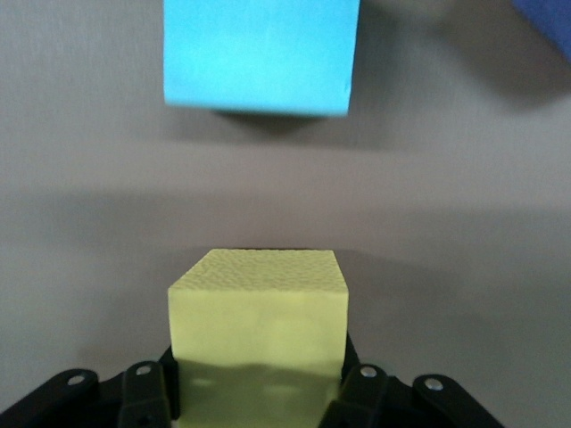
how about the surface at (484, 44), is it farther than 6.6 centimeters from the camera Yep
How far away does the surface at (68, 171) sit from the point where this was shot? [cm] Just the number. 18.0
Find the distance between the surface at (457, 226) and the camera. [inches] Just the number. 7.1
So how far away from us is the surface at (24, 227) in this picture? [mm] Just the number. 187
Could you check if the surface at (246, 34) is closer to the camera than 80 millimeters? Nope
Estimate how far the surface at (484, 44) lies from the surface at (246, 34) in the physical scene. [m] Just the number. 0.120
